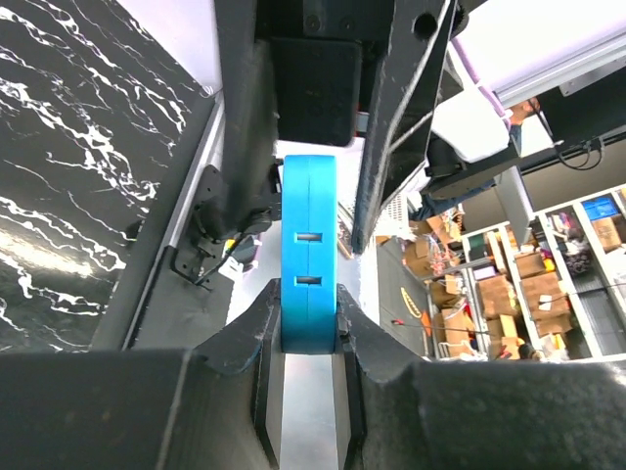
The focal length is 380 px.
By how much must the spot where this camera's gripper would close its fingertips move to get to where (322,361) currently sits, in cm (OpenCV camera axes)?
(1.6, 20.6, 54.7)

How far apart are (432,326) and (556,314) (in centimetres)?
108.2

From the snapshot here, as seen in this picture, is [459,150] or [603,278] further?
[603,278]

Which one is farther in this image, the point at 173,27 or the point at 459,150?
the point at 173,27

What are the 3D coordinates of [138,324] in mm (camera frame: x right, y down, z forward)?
(-200, 98, 432)

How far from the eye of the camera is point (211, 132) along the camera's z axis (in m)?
0.648

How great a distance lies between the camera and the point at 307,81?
17.6 cm

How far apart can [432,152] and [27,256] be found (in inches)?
18.34

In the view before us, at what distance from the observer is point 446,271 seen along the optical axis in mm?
3882

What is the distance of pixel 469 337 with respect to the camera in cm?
358.6

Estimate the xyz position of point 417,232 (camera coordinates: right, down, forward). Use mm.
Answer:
(1056, -62, 3924)

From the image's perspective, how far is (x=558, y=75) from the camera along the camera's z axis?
2.203ft

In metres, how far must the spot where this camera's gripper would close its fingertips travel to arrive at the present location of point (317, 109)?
0.089

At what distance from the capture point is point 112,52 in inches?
20.64

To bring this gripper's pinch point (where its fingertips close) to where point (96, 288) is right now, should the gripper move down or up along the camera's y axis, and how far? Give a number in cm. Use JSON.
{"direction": "down", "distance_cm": 3.4}

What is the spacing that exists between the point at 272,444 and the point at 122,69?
58.7 cm

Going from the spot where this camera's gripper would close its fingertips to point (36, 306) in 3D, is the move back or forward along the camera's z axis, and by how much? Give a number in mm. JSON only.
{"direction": "forward", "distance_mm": 203}

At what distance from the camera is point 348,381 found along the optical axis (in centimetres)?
7.6

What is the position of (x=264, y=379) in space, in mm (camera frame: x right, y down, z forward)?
(-10, 27, 73)

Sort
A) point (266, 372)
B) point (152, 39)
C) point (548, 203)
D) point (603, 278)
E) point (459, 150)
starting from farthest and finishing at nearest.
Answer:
point (548, 203) → point (603, 278) → point (152, 39) → point (459, 150) → point (266, 372)

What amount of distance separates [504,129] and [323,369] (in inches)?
19.41

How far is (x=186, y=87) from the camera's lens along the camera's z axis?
632 mm

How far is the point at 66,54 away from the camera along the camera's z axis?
463 mm

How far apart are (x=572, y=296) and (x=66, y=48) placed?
3.984 metres

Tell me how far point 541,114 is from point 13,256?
3.036ft

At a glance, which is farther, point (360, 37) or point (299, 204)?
point (360, 37)

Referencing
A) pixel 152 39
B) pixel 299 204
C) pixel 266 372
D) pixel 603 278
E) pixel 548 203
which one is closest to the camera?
pixel 266 372
